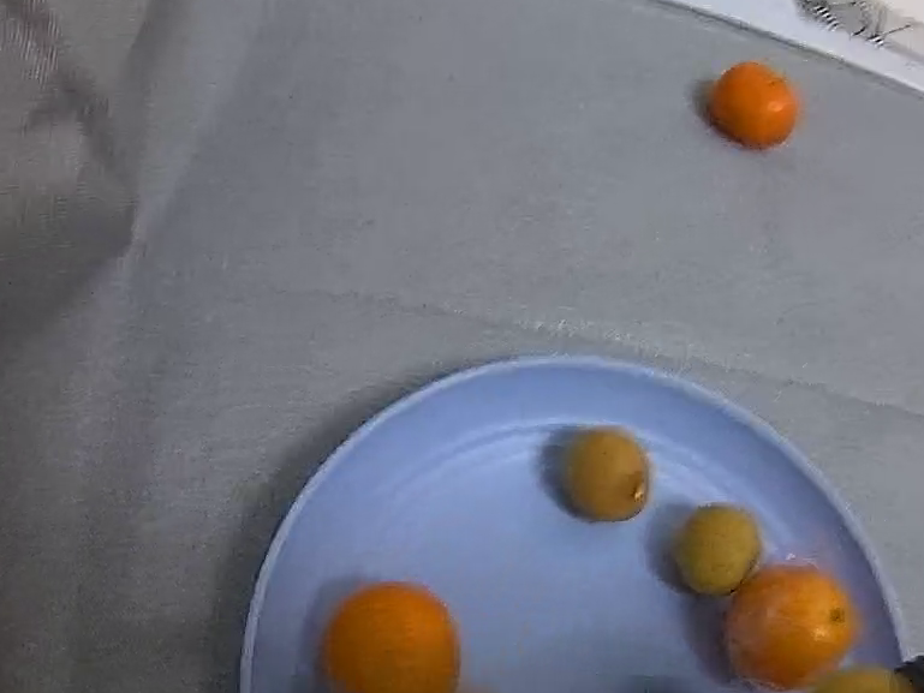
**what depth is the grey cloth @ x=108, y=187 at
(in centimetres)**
The camera is 23.4 centimetres from the grey cloth @ x=108, y=187.

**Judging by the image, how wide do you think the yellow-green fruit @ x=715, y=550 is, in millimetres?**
I'd put it at 24 millimetres.

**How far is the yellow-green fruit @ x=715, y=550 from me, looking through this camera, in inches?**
10.0 inches or so.

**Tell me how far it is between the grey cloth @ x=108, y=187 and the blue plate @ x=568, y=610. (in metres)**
Straight line: 0.182 metres.

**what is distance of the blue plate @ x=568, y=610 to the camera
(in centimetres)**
That's 25.4 centimetres.

